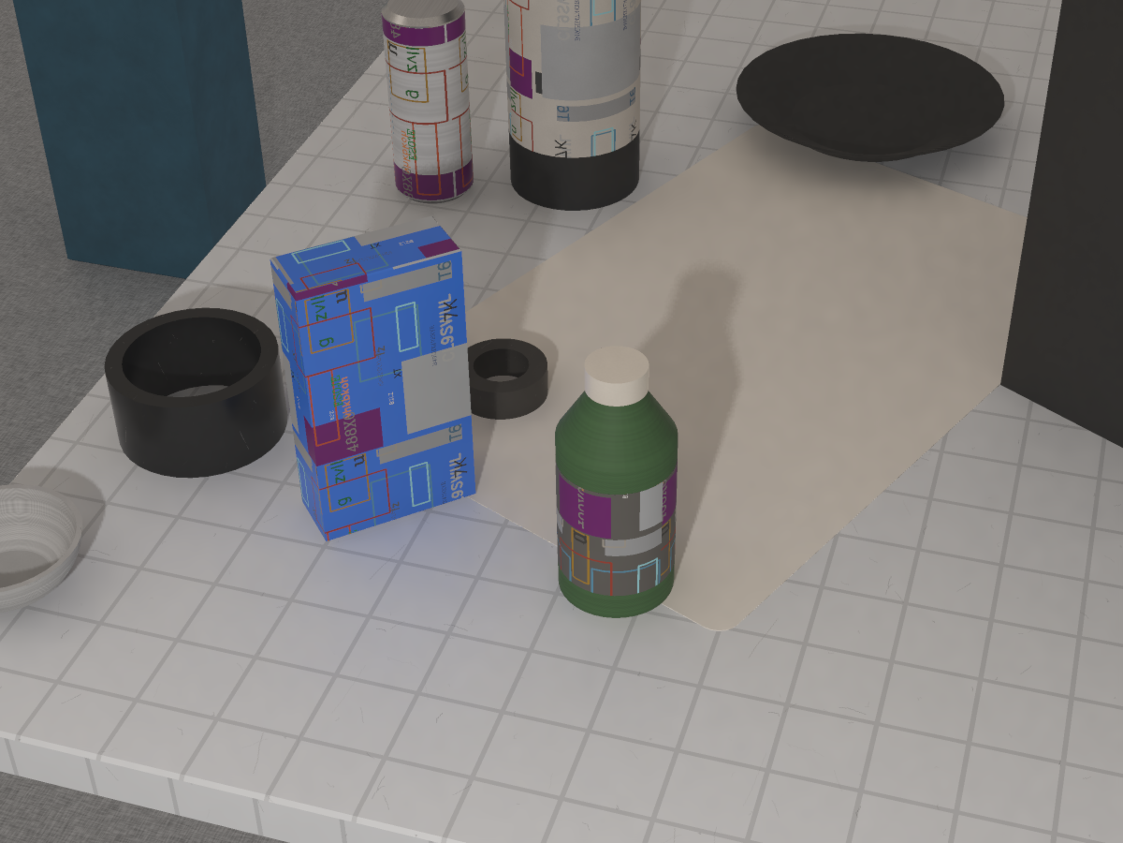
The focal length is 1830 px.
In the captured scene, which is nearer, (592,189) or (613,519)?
(613,519)

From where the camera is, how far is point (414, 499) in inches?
38.01

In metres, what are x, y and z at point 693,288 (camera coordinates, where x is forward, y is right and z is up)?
(1.139, 0.082, 0.082)

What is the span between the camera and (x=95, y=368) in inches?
103.22

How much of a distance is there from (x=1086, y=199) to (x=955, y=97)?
1.240ft

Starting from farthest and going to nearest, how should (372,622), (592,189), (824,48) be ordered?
(824,48)
(592,189)
(372,622)

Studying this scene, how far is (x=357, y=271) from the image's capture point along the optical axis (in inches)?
34.46

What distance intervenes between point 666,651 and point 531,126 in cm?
43.4

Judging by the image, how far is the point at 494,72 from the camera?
54.28 inches

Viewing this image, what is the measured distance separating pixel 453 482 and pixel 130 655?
190 millimetres

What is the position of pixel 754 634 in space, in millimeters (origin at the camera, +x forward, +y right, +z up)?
(896, 95, -104)

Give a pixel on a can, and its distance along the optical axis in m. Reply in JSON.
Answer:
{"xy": [429, 98], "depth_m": 1.175}

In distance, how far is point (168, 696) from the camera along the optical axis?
0.869 m

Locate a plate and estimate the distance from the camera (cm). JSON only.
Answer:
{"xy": [869, 96], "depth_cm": 132.9}

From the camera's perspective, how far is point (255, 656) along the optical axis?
89.0 centimetres

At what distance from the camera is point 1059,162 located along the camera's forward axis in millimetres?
954

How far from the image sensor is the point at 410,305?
894 millimetres

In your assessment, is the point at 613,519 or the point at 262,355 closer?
the point at 613,519

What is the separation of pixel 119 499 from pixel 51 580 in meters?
0.096
